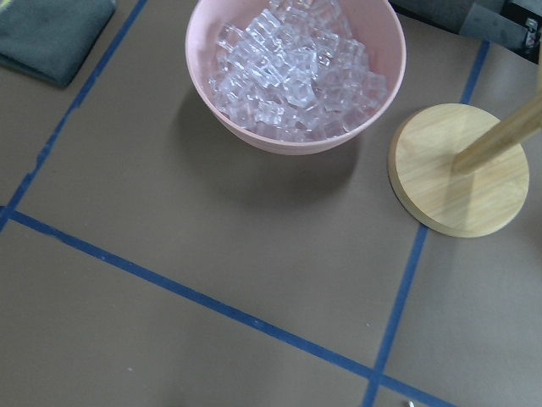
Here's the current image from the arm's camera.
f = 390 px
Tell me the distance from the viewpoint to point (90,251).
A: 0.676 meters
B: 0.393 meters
B
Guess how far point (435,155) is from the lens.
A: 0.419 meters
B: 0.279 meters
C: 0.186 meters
A
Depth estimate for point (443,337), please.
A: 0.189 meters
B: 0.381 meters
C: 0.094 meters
B
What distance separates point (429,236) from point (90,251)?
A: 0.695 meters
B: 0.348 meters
B
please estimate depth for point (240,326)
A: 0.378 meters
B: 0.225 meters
A
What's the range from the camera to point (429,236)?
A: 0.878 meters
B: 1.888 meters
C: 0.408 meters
C
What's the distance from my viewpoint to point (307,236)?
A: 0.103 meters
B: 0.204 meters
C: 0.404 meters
C
